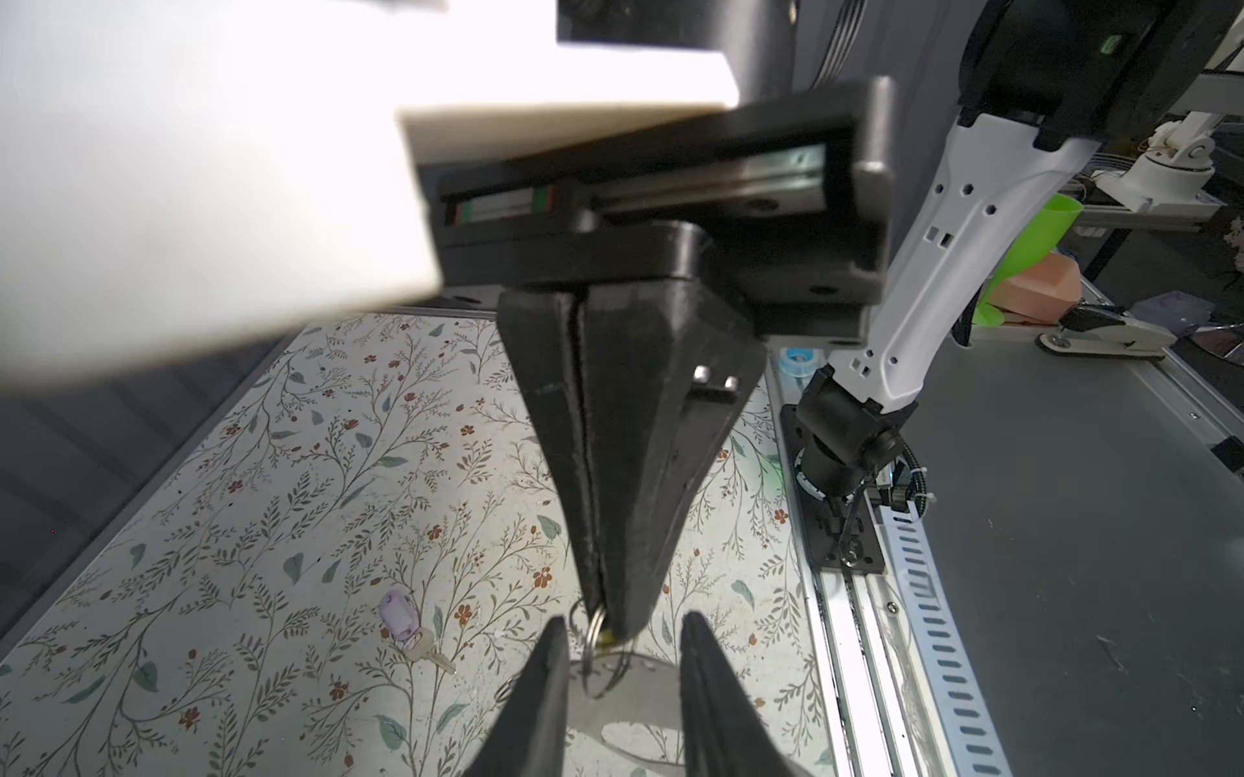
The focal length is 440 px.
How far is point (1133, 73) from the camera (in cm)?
21.6
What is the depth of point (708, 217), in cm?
8.4
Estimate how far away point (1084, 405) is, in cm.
56.3
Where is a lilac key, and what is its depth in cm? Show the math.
Position in the image: (399, 613)
Edges: (384, 596), (414, 635)
Size in the image = √((414 − 384)² + (635 − 596)²) = 49 px
Real size ≈ 4.7 cm
Depth = focal length × real size / size in the image = 440 × 4.7 / 49 = 42.2 cm
